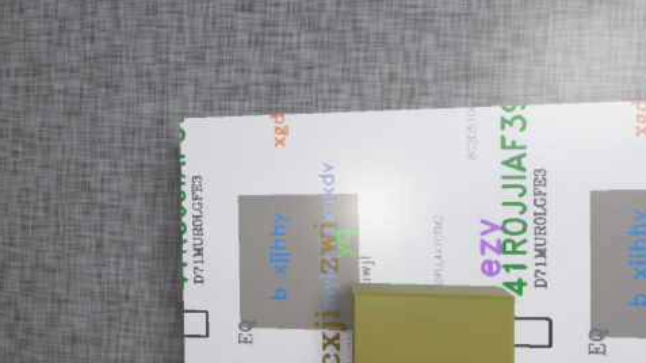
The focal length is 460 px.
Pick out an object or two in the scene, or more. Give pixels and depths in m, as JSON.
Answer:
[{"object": "book", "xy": [457, 216], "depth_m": 0.198}, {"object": "block", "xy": [434, 335], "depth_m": 0.178}]

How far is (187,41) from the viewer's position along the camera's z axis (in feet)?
0.80

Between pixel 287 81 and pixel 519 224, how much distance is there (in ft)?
0.42

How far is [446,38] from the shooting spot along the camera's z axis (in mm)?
233

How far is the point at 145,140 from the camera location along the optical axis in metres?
0.24

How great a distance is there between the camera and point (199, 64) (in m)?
0.24

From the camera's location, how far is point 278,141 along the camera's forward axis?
0.672 ft

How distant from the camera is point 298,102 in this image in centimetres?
23.9

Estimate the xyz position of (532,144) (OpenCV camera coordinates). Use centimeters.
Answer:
(8.7, -1.5, 19.7)

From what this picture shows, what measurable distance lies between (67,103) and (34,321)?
0.12m

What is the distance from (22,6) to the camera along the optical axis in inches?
9.90

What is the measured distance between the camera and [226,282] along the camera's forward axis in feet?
0.68

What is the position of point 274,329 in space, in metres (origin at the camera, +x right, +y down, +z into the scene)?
(-0.022, 0.067, 0.204)

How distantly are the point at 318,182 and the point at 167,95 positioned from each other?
10.3cm
